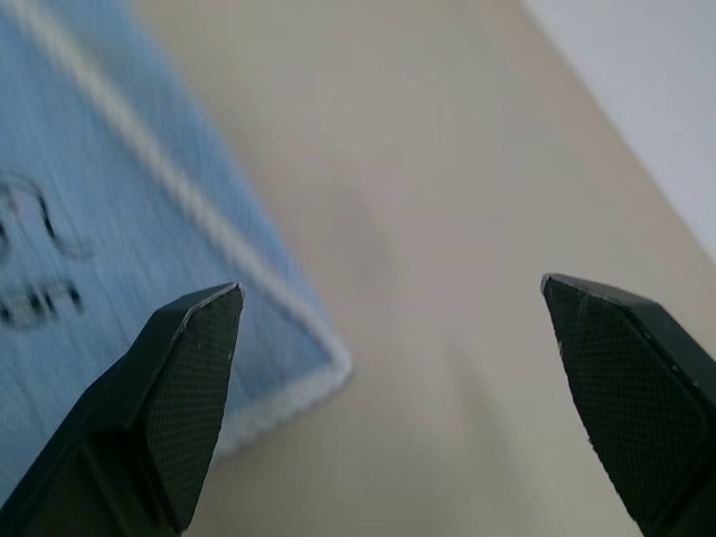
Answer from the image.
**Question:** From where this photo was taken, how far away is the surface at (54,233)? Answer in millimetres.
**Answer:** 116

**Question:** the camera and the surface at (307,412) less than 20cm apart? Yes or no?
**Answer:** yes

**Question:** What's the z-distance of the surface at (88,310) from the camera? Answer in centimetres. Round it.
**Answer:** 11

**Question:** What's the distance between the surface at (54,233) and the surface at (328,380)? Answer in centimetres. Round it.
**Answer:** 9

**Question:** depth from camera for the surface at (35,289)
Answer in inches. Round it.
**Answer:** 4

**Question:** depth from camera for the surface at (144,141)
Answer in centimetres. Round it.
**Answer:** 14

